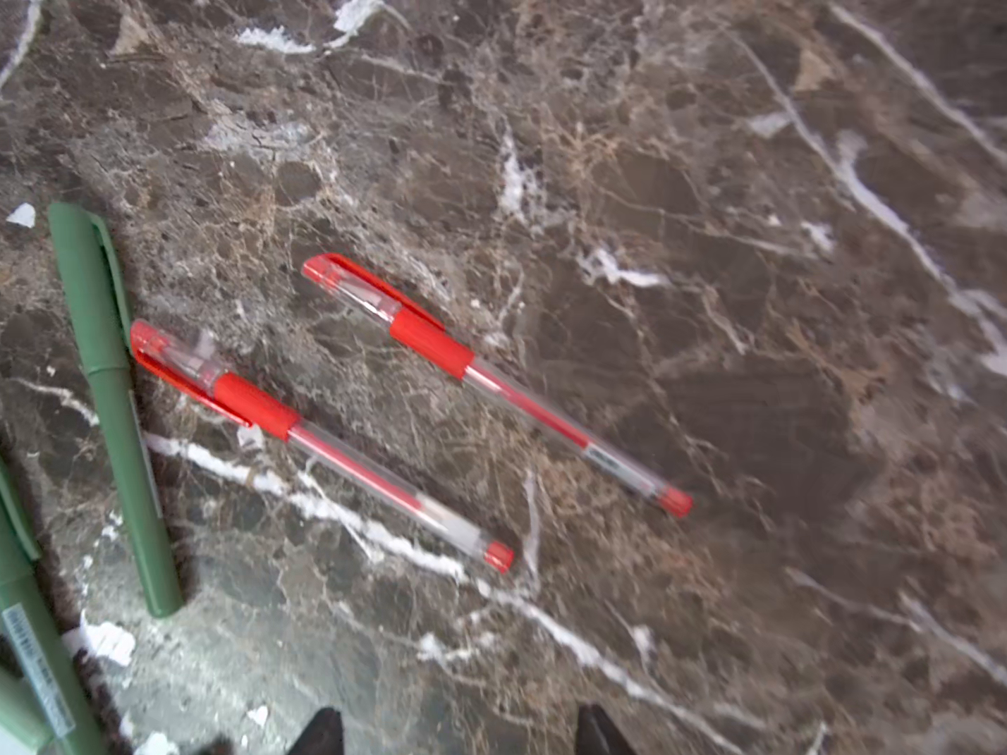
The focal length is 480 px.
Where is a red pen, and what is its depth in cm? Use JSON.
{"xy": [331, 271], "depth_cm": 16.2}
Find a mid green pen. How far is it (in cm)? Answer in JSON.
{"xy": [87, 256], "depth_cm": 16.3}
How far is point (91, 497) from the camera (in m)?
0.169
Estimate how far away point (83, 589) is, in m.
0.167
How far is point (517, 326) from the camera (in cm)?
16.8
